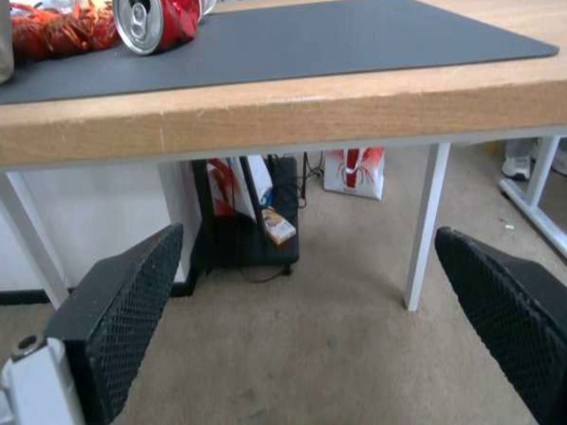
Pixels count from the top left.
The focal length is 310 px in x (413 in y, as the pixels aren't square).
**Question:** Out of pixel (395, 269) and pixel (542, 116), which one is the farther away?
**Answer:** Pixel (395, 269) sits farther back.

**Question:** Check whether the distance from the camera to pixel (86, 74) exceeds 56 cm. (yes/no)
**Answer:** No.

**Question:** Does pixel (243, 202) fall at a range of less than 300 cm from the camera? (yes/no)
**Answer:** Yes.

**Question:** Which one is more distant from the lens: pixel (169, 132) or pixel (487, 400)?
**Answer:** Pixel (487, 400) is deeper.

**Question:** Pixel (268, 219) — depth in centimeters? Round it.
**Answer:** About 126 cm from the camera.

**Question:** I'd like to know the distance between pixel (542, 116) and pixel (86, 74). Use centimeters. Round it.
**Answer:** Around 33 cm.

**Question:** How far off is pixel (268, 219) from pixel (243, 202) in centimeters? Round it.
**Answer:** approx 12 cm

